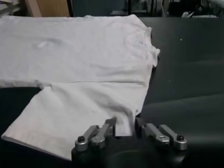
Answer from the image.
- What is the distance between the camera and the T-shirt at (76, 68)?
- 34 centimeters
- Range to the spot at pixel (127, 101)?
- 26 centimeters
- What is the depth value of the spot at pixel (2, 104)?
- 27 centimeters
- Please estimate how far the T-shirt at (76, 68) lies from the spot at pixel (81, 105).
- 11 centimeters
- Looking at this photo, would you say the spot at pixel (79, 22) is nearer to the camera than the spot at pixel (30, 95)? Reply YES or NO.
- NO
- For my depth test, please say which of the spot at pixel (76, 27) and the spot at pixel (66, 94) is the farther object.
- the spot at pixel (76, 27)
